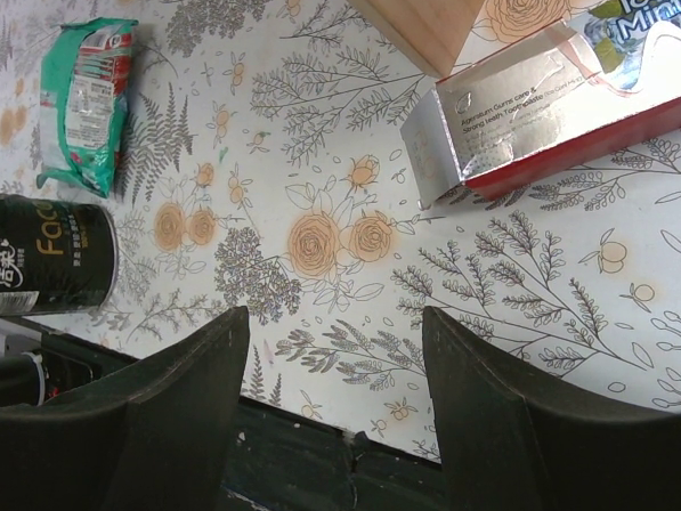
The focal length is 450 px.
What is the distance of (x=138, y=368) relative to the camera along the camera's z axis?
0.092m

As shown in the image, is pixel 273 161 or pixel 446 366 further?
pixel 273 161

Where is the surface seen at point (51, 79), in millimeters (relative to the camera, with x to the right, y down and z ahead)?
(-265, -161, 407)

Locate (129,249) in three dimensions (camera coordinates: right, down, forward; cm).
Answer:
(-18.6, -0.5, 39.1)

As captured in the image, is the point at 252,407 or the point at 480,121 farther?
the point at 252,407

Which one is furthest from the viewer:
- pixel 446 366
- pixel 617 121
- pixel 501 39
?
pixel 501 39

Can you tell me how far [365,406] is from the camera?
0.837 ft

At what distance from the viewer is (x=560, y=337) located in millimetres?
201

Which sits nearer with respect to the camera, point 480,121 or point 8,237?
point 480,121

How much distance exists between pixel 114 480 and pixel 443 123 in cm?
17.8

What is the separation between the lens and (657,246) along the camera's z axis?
0.599 ft

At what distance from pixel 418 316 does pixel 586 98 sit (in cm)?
12.8

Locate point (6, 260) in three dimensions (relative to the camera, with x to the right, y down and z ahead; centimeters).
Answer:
(-24.9, 0.4, 32.8)

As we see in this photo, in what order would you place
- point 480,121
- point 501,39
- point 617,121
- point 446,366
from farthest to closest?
point 501,39
point 480,121
point 617,121
point 446,366

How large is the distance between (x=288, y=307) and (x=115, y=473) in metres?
0.228

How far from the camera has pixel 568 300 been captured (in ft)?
0.657

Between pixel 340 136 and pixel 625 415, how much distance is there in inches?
9.19

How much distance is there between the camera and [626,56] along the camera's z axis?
15.8cm

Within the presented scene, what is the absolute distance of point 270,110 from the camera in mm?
305

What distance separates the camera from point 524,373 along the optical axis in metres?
0.089

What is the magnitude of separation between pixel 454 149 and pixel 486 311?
81 mm

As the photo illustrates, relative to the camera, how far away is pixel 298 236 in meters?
0.287

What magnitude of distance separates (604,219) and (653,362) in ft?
0.204
